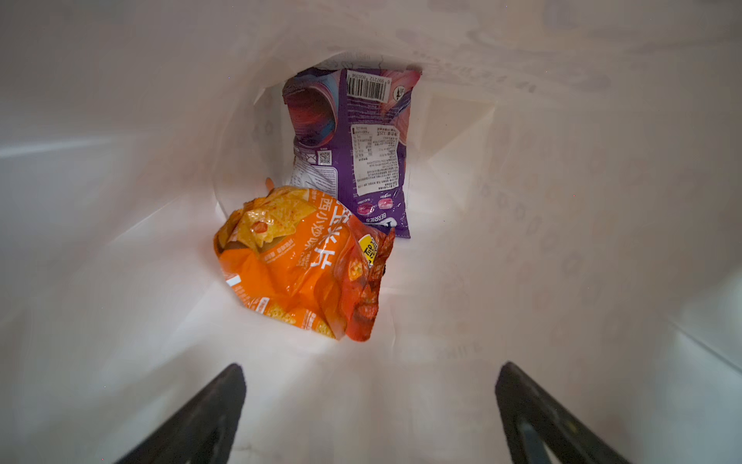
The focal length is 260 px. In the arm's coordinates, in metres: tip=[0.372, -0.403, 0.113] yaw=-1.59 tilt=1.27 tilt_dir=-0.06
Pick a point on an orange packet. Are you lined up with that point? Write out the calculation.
Orange packet: pixel (297, 266)
Where the gripper would land if lowered vertically: (346, 431)
Error right in the picture ≈ -0.043 m
Error up in the picture ≈ 0.077 m
Picture right, in the arm's axes = (cos(yaw), sin(yaw)) = (cos(-1.59), sin(-1.59)) = (-0.019, -1.000)
Picture up, in the arm's axes = (-sin(yaw), cos(yaw)) = (1.000, -0.019)
Move = error right · picture right + error up · picture up = -0.043 · (-0.019, -1.000) + 0.077 · (1.000, -0.019) = (0.078, 0.042) m
Target = tip + move = (0.372, -0.403) + (0.078, 0.042) = (0.450, -0.361) m
Distance to move = √(0.078² + 0.042²) = 0.089 m
Lined up (within 0.02 m)? 0.089 ≥ 0.02, so no
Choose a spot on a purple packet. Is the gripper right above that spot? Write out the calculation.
Purple packet: pixel (361, 141)
Where the gripper would land if lowered vertically: (346, 431)
Error right in the picture ≈ -0.006 m (measured in the arm's xy plane; from this camera angle, the point appears right of the landing spot)
Error up in the picture ≈ 0.191 m
Picture right, in the arm's axes = (cos(yaw), sin(yaw)) = (cos(-1.59), sin(-1.59)) = (-0.019, -1.000)
Picture up, in the arm's axes = (-sin(yaw), cos(yaw)) = (1.000, -0.019)
Move = error right · picture right + error up · picture up = -0.006 · (-0.019, -1.000) + 0.191 · (1.000, -0.019) = (0.191, 0.002) m
Target = tip + move = (0.372, -0.403) + (0.191, 0.002) = (0.563, -0.401) m
Distance to move = √(0.191² + 0.002²) = 0.191 m
Lined up (within 0.02 m)? 0.191 ≥ 0.02, so no
